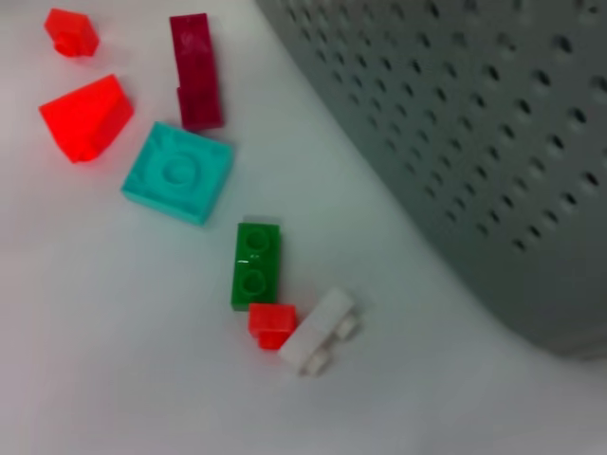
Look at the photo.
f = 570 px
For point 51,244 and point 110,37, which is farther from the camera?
point 110,37
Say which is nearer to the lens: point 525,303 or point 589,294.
point 589,294
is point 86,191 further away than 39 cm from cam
No
